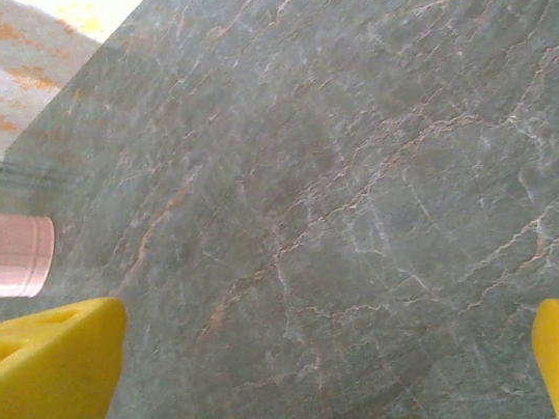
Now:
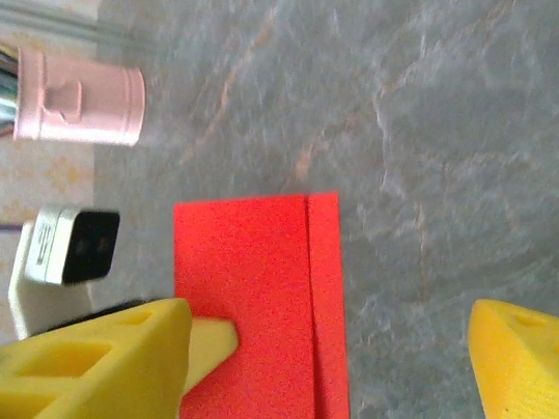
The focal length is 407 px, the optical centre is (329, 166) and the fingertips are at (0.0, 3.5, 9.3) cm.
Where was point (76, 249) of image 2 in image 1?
out of view
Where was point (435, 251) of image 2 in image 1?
[330, 390]
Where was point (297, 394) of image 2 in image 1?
out of view
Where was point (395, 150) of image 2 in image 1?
[294, 302]
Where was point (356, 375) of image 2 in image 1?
out of view
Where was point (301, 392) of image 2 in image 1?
out of view
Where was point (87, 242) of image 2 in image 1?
out of view
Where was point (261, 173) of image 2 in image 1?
[178, 324]
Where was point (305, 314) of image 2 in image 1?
out of view
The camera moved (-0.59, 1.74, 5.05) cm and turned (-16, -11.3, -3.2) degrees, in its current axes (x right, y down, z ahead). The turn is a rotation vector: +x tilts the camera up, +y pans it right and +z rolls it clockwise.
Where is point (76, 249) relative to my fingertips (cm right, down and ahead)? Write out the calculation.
Same point in image 1: out of view, so can't triangulate
Depth ≈ 22.2 cm
Right of the camera ≈ -14.0 cm
Down from the camera ≈ 4.6 cm
Offset = (right, down, depth) - fingertips = (-14.0, 4.6, 22.2) - (0.0, 3.5, 9.3) = (-14.0, 1.1, 12.9) cm
Between the fingers? no
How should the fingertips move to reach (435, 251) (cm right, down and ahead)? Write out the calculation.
Same point in image 1: (330, 390)
Lens distortion: small
With the camera's turn undone = (330, 390) rotated by (16, 11.3, 3.2) degrees = (399, 263)
Disparity in x = 399 - 435 = -36 px
Pixels from centre = 399 - 329 = 70 px
Depth = (focal length * move right - pixels from centre * move ahead) / disparity = (407 * (-0.59) - 70 * 5.05) / (-36) = (-240.13 - 353.5) / (-36) = -593.63 / (-36) = 16.5 cm
Right of the camera = (x - centre x) * depth / focal length = (435 - 329) * 16.5 / 407 = 4.3 cm
Down from the camera = (y - centre y) * depth / focal length = (251 - 166) * 16.5 / 407 = 3.4 cm
Offset = (right, down, depth) - fingertips = (4.3, 3.4, 16.5) - (0.0, 3.5, 9.3) = (4.3, -0.1, 7.2) cm
Between the fingers? no
